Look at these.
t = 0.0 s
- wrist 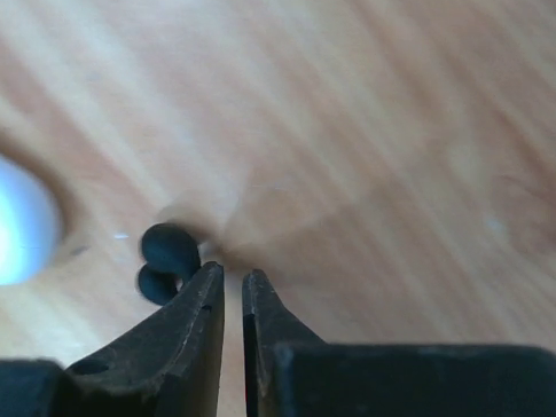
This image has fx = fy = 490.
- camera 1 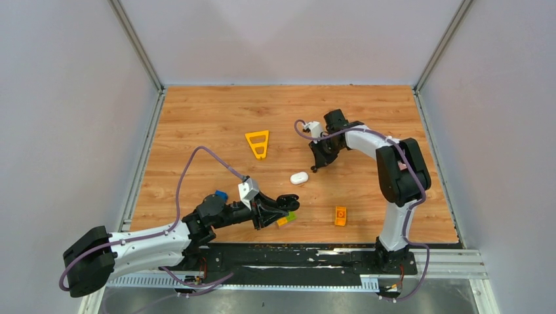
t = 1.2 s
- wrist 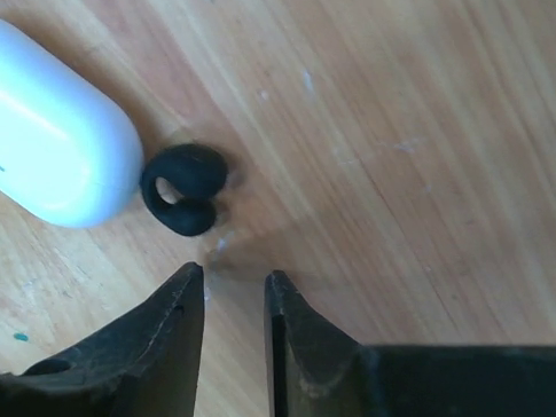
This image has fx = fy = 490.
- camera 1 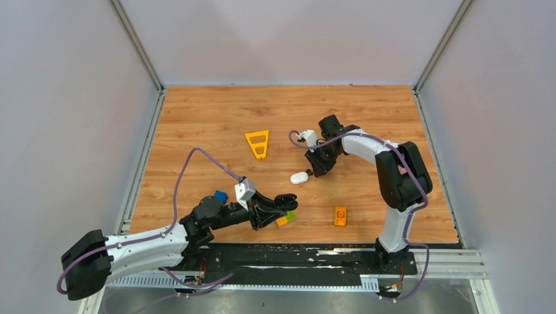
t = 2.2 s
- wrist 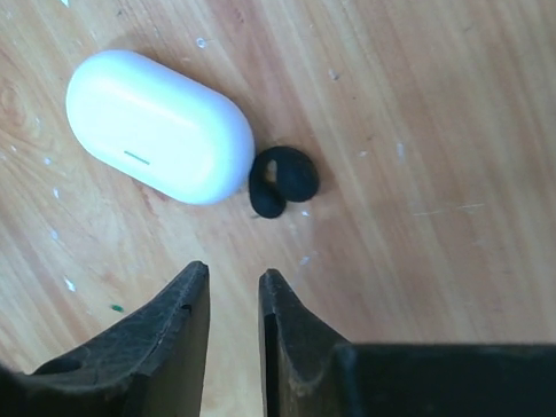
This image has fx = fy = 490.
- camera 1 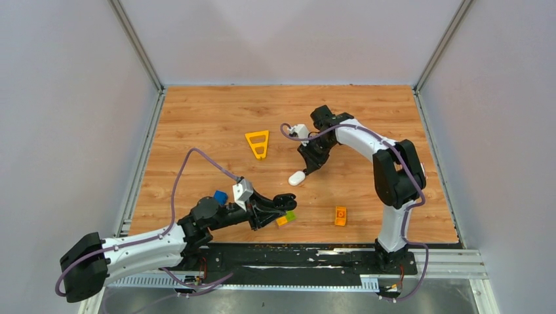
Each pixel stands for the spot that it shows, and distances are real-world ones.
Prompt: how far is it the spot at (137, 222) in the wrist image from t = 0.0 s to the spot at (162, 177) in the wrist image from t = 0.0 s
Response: about 1.9 cm

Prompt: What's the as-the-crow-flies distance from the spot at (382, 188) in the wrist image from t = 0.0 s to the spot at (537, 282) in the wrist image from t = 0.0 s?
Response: about 5.0 cm

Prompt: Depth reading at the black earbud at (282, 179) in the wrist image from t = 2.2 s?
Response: about 16.5 cm

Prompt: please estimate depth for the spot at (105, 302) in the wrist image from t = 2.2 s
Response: about 22.3 cm

